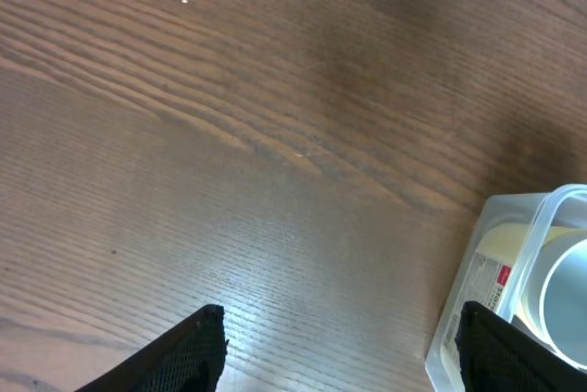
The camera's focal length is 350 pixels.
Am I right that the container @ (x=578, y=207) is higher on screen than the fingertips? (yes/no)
Yes

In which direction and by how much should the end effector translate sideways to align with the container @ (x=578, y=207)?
Right: 5.9 inches

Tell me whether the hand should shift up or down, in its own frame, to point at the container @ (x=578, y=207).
Down

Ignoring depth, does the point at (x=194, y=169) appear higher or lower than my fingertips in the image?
Higher

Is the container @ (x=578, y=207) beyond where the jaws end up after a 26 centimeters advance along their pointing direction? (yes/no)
No

